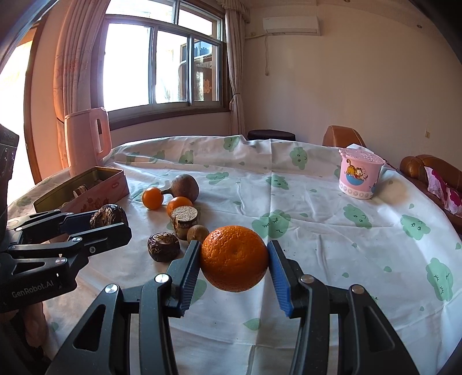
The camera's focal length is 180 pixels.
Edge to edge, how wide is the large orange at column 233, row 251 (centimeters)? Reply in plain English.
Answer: 4.2 cm or so.
